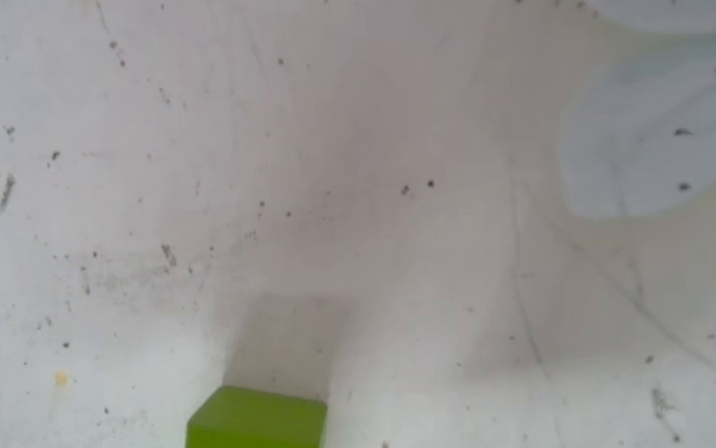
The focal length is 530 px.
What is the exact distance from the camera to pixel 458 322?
0.135 metres

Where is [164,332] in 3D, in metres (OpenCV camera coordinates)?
(-0.053, 0.028, 0.135)

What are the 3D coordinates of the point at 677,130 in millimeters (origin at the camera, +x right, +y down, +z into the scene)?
(68, -17, 135)

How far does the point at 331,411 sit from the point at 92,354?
0.068 meters

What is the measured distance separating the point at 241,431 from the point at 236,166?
6.2cm

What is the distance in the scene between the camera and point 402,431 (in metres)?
0.134

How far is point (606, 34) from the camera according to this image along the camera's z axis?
136 millimetres

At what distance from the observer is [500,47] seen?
13.6 cm

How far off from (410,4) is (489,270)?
0.061 m

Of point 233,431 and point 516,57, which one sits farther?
point 516,57

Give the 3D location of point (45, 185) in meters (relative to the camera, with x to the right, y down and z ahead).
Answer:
(-0.085, -0.010, 0.136)

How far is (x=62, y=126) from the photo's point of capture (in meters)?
0.136

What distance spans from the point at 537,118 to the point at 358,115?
40 millimetres

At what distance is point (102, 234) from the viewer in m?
0.136

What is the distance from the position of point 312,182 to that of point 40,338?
0.087 metres

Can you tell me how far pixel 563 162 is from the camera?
0.444 ft

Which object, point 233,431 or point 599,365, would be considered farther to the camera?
point 599,365

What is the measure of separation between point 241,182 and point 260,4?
40mm

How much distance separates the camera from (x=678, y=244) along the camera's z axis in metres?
0.135

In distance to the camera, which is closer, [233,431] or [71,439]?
[233,431]

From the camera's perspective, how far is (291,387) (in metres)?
0.135
